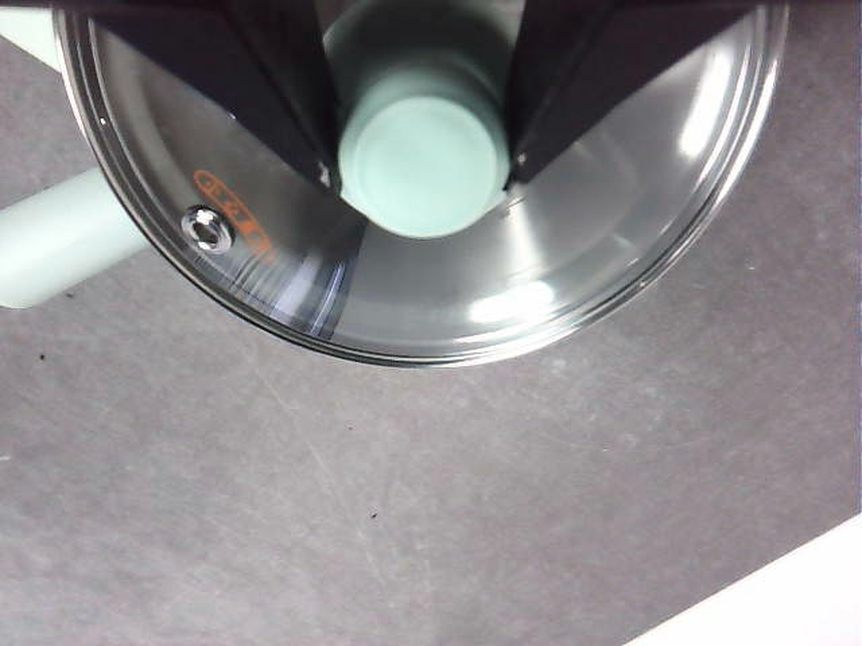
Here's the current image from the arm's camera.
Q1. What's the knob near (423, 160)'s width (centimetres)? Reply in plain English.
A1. The estimated width of the knob near (423, 160) is 2.9cm.

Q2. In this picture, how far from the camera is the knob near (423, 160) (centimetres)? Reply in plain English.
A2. The knob near (423, 160) appears at a camera distance of 10.6cm.

